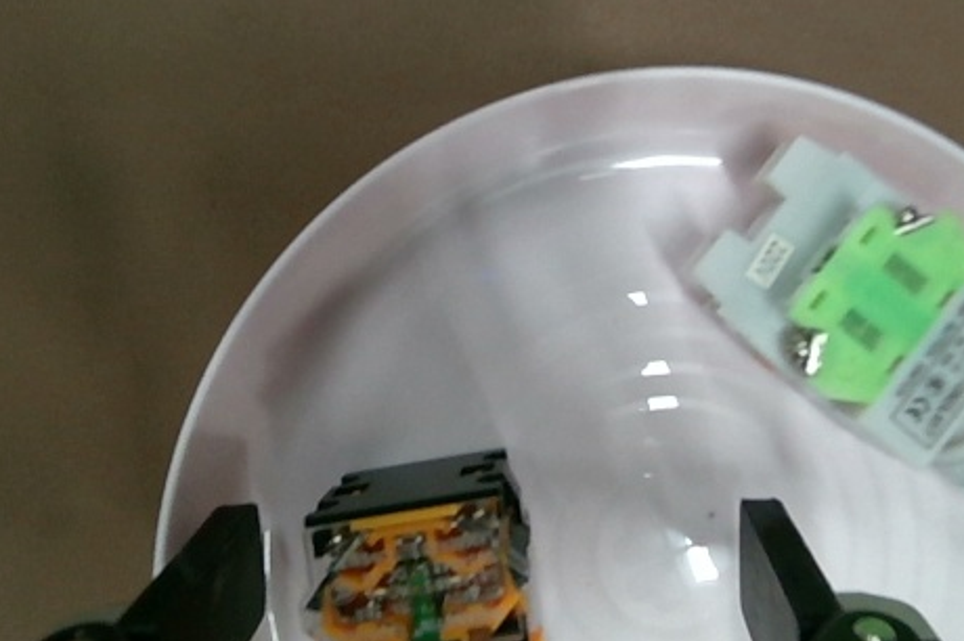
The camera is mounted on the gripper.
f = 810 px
What's the left-right separation from the fingertips to the orange switch at (x=426, y=577)?
left 0.010 metres

From the camera, how far is the orange switch at (x=426, y=577)?
0.130 metres

